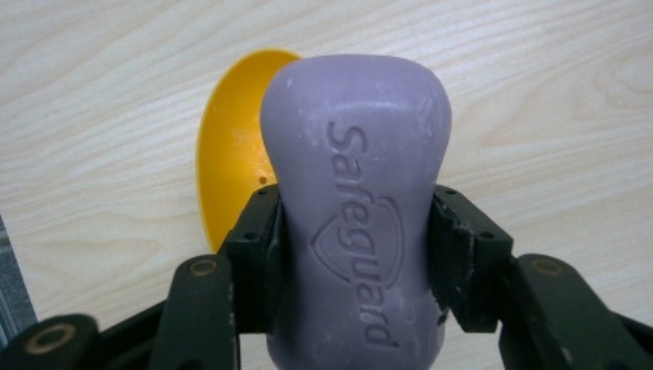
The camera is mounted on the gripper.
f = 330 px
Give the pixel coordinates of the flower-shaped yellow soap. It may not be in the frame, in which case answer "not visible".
not visible
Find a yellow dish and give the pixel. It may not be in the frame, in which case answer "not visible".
column 230, row 161
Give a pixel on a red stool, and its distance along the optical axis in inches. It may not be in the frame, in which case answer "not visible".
not visible
